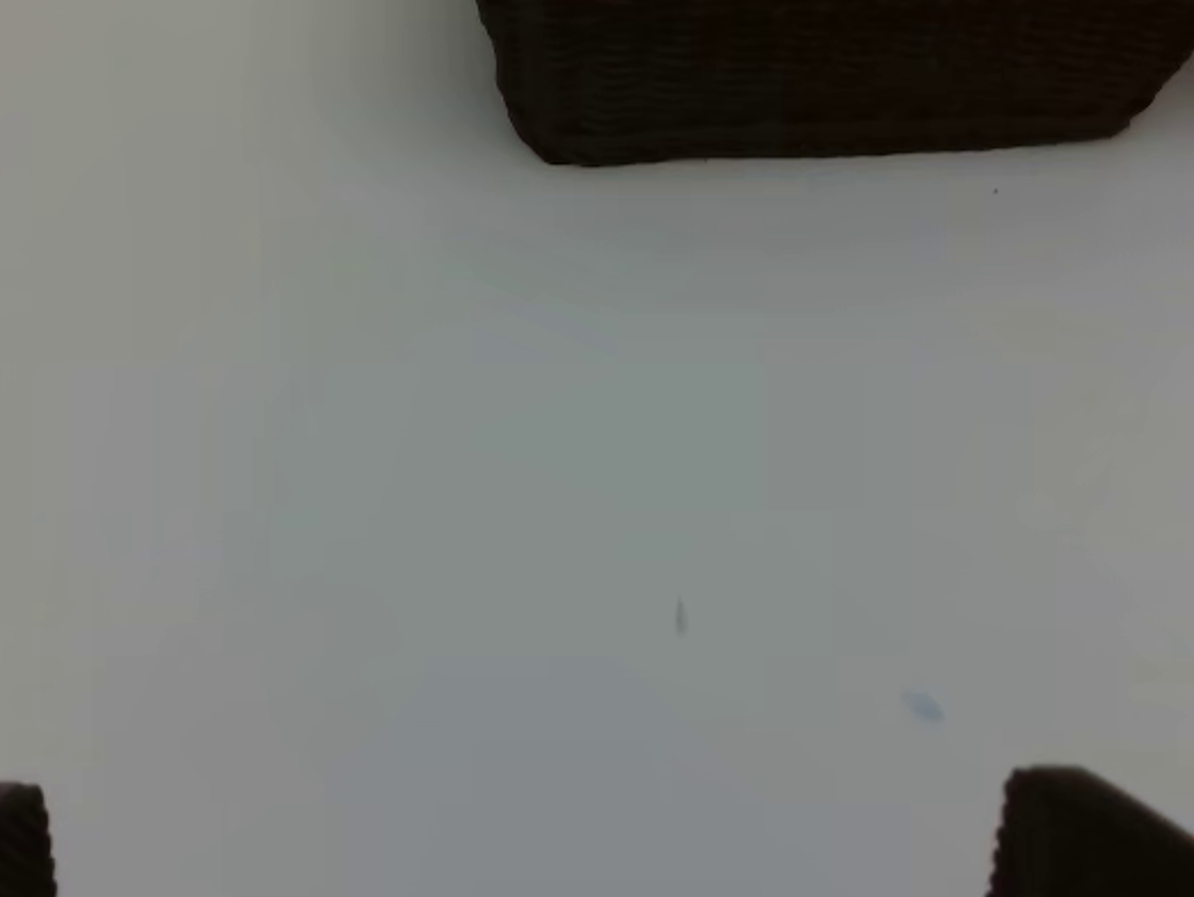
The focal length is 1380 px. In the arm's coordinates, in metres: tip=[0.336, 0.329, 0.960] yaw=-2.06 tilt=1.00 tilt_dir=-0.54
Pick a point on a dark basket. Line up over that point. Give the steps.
Dark basket: at (817, 60)
Where the gripper would land: below the image
Error right in the image ≈ 0.128 m
Error up in the image ≈ 0.342 m
Image right, in the arm's axes = (cos(yaw), sin(yaw)) = (cos(-2.06), sin(-2.06)) = (-0.470, -0.883)
Image up, in the arm's axes = (-sin(yaw), cos(yaw)) = (0.883, -0.470)
Move = error right × image right + error up × image up = 0.128 × (-0.470, -0.883) + 0.342 × (0.883, -0.470) = (0.242, -0.274) m
Target = tip + move = (0.336, 0.329) + (0.242, -0.274) = (0.578, 0.055) m
Length of the move = √(0.242² + (-0.274)²) = 0.366 m
Lined up before the move (within 0.02 m)? 0.366 ≥ 0.02, so no
